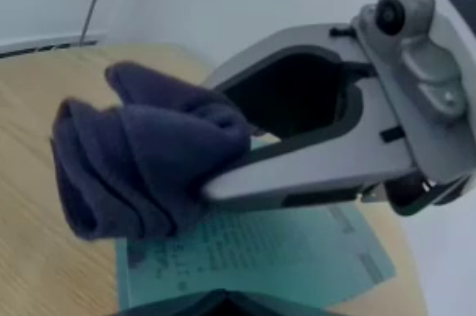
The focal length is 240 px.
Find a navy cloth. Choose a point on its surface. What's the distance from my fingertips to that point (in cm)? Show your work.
Where the fingertips would meet: at (239, 283), depth ≈ 11.0 cm
Navy cloth: at (134, 164), depth ≈ 10.3 cm
Forward = object depth − fingertip depth = 10.3 − 11.0 = -0.7 cm
Right of the fingertips ≈ -4.7 cm
Down from the fingertips ≈ -5.6 cm
Distance = √(forward² + right² + down²) = √((-0.7)² + (-4.7)² + (-5.6)²) = 7.3 cm
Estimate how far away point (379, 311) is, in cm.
20.8
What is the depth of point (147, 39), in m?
0.53
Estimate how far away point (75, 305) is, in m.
0.11
